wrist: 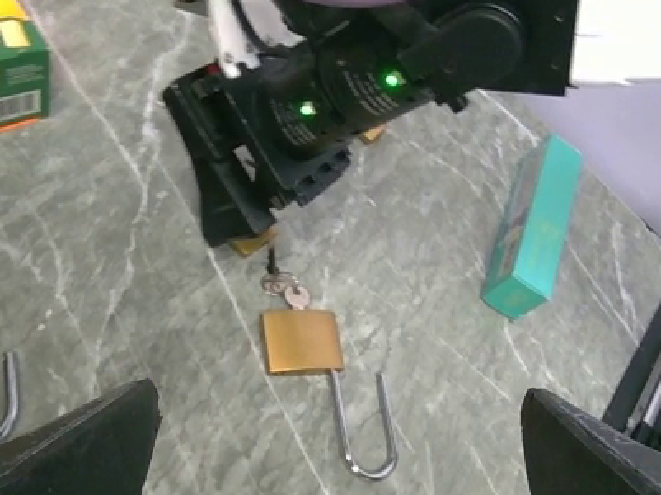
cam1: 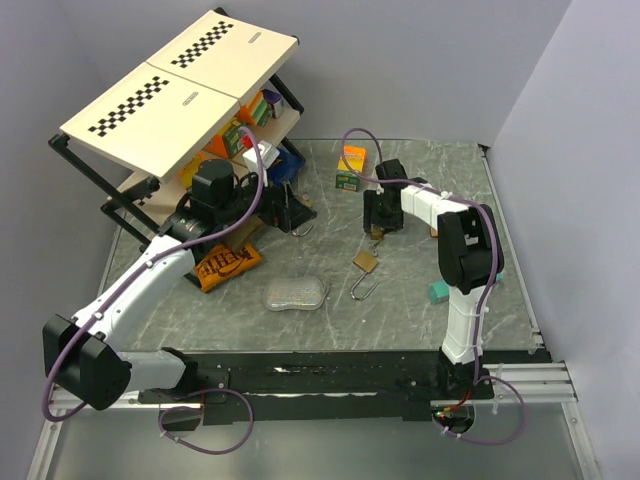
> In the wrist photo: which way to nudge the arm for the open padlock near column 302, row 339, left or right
To line up with the open padlock near column 302, row 339, the gripper must shift left.
